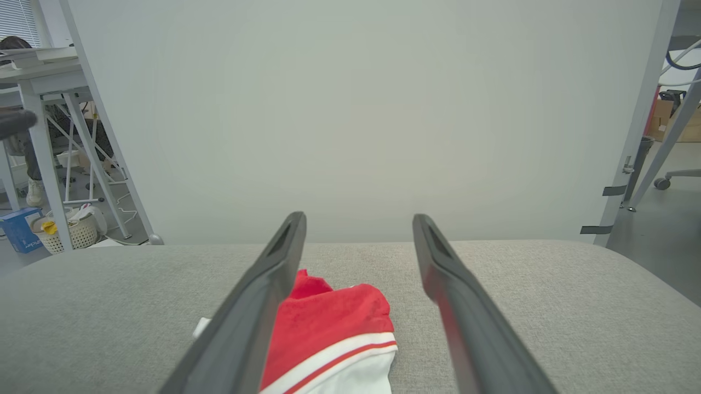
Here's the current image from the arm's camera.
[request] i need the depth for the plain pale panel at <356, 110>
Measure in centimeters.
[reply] 52.5 centimeters
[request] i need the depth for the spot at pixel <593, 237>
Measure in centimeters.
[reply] 56.1 centimeters
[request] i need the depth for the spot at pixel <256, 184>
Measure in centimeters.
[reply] 62.5 centimeters
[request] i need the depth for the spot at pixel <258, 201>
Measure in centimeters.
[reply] 64.3 centimeters
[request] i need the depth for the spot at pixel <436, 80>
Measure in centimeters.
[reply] 48.5 centimeters
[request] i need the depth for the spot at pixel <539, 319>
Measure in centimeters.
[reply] 26.9 centimeters
